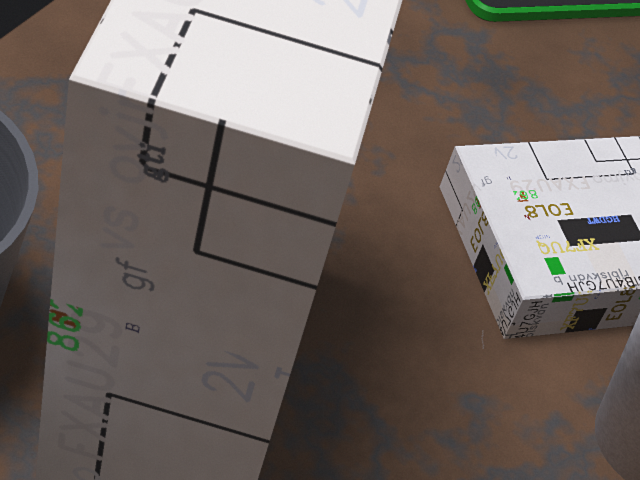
Prompt: farther from camera: the surface at 493,224 than the surface at 48,435? Reply YES or NO.
Response: YES

Prompt: How far away does the surface at 145,456 sit from the point where this was shot (millimeters)? Digits only.
Response: 363

Prompt: Under 600 millimeters from the camera, the surface at 69,466? Reply YES or NO.
Response: YES

Prompt: Estimate how far from the lens the surface at 554,333 is. I need it in millimeters. Digits only.
Response: 531

Prompt: which one closer to camera, the surface at 334,14 or the surface at 501,402?
Response: surface at 334,14

